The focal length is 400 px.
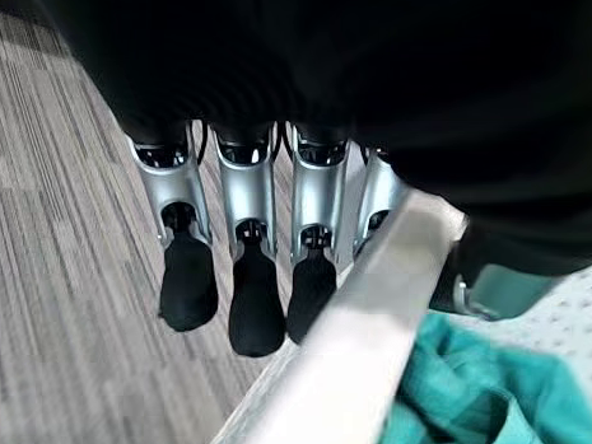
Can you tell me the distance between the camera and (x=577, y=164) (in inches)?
2.19

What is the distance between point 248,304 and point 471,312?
6.9cm

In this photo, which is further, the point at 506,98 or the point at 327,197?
the point at 327,197

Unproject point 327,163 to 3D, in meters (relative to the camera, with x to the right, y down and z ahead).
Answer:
(0.010, -0.017, 0.125)

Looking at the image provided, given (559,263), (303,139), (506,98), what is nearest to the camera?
(506,98)

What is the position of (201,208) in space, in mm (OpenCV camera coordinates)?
(-34, -5, 144)

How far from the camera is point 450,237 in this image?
0.10 metres

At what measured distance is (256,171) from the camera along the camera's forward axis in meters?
0.14

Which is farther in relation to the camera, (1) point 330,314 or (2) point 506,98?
(1) point 330,314

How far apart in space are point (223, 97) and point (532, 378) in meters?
0.23

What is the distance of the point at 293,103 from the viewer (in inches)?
3.14

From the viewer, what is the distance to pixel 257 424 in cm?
6.5

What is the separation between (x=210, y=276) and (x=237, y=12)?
8.8 centimetres

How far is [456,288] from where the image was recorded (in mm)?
95

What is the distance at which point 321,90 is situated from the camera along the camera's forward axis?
66mm

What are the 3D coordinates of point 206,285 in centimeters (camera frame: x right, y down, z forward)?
(-2.9, 2.1, 12.9)

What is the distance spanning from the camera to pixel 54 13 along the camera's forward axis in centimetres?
6.7

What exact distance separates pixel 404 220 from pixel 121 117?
7.2cm

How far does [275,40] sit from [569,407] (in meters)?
0.25

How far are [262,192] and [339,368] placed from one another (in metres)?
0.09

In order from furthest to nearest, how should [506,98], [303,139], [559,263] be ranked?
[303,139]
[559,263]
[506,98]

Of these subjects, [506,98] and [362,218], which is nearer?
[506,98]

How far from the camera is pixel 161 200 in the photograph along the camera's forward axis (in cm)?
13.4
